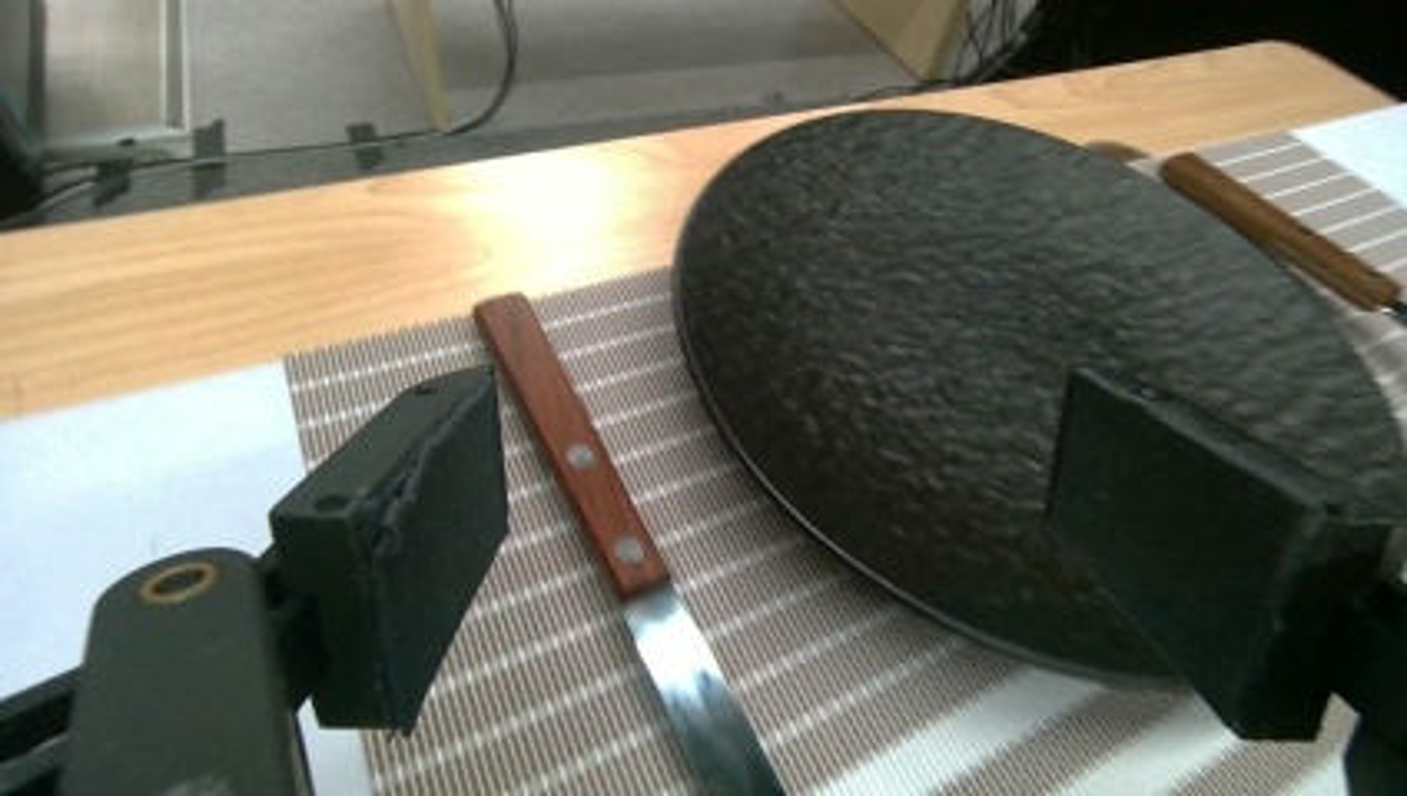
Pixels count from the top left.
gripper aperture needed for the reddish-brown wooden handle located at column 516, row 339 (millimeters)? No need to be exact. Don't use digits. Fourteen millimetres.
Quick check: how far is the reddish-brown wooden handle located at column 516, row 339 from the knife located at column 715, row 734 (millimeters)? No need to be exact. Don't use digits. One hundred twelve millimetres.
